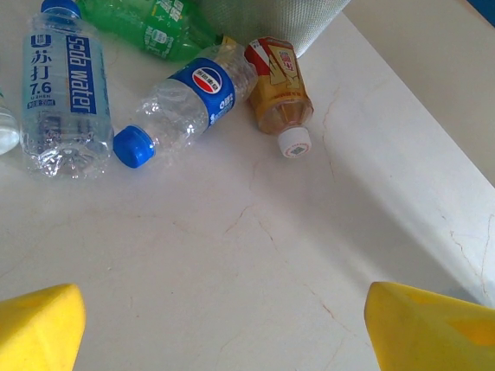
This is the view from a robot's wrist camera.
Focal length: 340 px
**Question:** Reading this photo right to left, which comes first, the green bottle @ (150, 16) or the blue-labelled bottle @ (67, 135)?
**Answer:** the green bottle

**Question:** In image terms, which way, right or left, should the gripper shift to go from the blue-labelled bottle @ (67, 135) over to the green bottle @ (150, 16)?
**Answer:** right

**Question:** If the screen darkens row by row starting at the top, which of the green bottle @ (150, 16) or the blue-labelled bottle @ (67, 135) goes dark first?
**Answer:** the green bottle

